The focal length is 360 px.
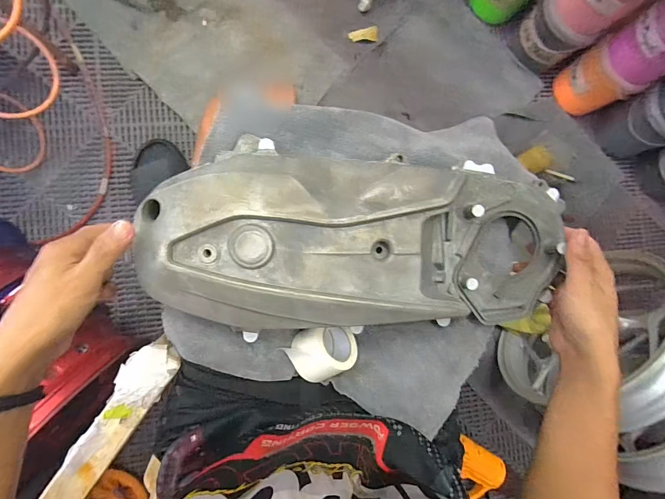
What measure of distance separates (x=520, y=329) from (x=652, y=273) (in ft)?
0.989

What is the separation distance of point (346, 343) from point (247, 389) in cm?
11.9

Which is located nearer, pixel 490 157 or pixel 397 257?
pixel 397 257

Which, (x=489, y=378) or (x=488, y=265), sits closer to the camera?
(x=488, y=265)

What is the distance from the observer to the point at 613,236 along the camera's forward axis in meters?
1.008

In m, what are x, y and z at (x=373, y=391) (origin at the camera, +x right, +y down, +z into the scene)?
(0.047, 0.161, 0.403)

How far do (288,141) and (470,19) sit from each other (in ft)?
2.864

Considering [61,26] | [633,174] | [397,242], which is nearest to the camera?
[397,242]

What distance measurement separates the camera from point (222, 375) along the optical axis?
375 millimetres

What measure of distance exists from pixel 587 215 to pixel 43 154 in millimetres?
1390

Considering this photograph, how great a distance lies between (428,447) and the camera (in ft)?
1.201

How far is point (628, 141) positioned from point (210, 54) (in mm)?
1059

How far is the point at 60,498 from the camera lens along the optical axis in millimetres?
350

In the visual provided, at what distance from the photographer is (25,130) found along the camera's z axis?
77.5 centimetres

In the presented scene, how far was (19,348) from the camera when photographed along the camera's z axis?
0.260 metres

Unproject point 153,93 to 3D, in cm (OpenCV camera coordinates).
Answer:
(-41.0, -35.6, 81.2)

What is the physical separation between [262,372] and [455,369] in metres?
0.214

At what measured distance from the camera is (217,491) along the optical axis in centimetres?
25.8

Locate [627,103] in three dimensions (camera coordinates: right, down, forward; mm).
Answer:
(739, -367, 892)

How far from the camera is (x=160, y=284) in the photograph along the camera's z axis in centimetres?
30.0

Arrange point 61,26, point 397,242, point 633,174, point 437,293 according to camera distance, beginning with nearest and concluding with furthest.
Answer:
point 397,242, point 437,293, point 61,26, point 633,174

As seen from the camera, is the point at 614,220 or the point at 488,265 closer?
the point at 488,265

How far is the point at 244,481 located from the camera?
266 millimetres
